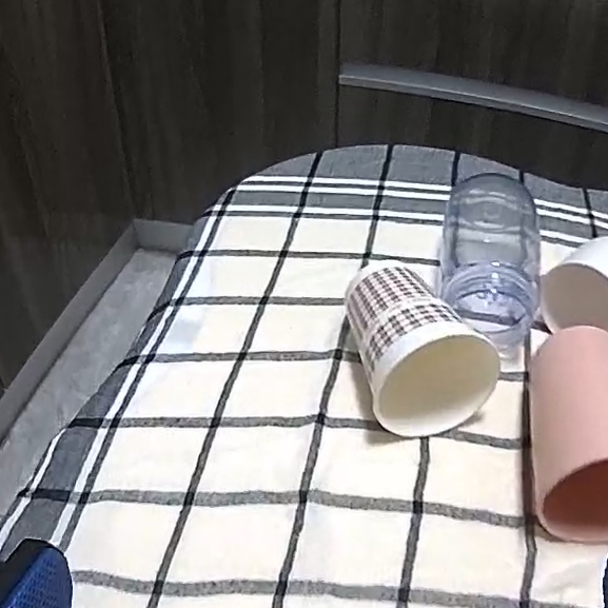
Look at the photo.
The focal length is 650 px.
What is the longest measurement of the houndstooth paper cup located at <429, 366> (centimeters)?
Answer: 10.1
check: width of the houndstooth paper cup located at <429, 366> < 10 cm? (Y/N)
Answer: Y
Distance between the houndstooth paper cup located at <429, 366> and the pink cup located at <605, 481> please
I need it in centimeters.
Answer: 11.5
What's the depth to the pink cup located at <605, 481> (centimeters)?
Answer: 32.3
